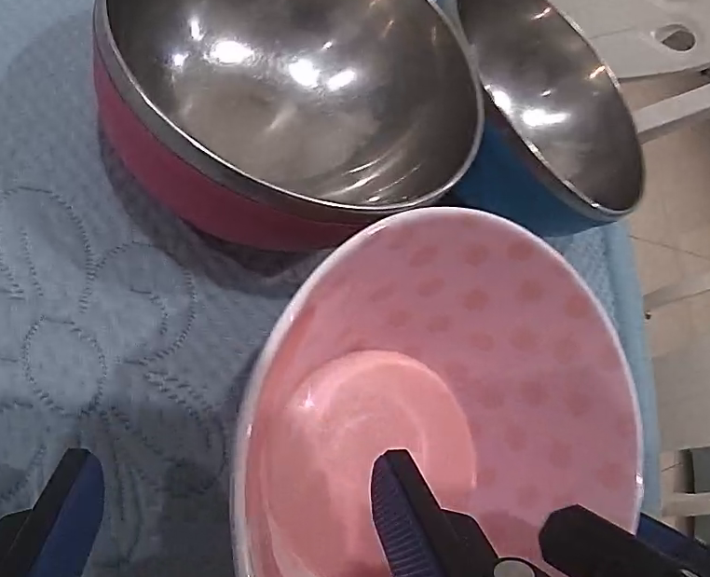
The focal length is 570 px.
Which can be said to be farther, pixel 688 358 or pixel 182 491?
pixel 688 358

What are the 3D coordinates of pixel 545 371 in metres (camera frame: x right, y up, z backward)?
(0.066, -0.027, -0.187)

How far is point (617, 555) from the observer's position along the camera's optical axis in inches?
5.11

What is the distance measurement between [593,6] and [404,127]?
0.594m

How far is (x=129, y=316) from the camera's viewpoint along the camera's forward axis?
6.29 inches

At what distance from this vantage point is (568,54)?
0.812ft

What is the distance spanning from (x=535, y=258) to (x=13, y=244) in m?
0.155

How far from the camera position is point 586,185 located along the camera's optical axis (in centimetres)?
24.4

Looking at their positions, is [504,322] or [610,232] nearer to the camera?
[504,322]

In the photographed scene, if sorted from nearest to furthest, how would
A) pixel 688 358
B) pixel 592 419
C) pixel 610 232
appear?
pixel 592 419 → pixel 610 232 → pixel 688 358

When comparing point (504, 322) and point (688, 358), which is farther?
point (688, 358)

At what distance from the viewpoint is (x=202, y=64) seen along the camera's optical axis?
0.175 metres

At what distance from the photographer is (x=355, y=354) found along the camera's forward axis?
18.7 centimetres

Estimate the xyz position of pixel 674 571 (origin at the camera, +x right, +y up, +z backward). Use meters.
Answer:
(0.086, -0.069, -0.117)

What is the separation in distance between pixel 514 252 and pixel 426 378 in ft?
0.195

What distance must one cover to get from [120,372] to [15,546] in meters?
0.087

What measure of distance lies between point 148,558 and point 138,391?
1.94 inches

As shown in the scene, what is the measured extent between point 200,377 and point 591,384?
0.416 ft

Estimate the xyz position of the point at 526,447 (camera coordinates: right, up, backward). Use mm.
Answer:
(63, -55, -192)

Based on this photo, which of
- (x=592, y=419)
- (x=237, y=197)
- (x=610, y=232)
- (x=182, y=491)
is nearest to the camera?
(x=237, y=197)

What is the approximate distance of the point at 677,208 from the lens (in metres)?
2.286

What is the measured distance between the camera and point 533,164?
18.9 cm

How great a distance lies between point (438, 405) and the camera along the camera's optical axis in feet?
0.664
